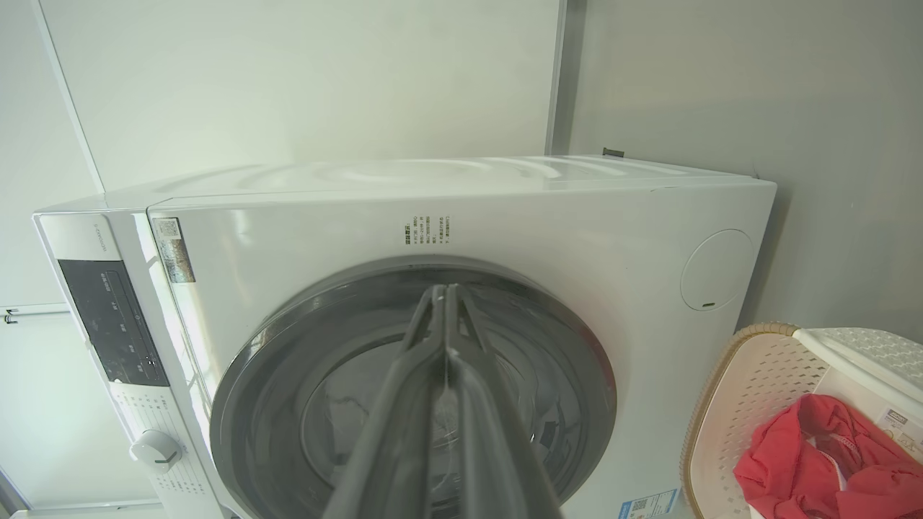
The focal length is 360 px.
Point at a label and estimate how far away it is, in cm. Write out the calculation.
Pixel: (427, 229)
Edge pixels: (402, 229), (451, 229)
Apparent size = 451 - 402 = 49 px
Real size ≈ 5.3 cm
Depth = focal length × real size / apparent size = 360 × 5.3 / 49 = 38.9 cm
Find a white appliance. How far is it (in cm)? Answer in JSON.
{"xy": [623, 236], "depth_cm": 42.0}
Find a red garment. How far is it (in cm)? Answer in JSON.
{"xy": [783, 471], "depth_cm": 37.6}
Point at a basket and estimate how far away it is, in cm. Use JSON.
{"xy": [857, 365], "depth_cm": 26.2}
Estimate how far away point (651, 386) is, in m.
0.508
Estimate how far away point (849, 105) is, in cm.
35.8
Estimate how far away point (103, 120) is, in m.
0.780
